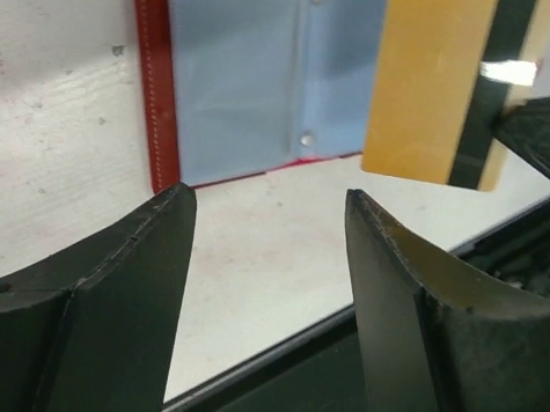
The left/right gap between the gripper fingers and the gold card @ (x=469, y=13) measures 6.8 cm to the right.
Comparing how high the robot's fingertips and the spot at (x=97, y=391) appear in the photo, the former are higher.
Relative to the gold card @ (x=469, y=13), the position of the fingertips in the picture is lower.
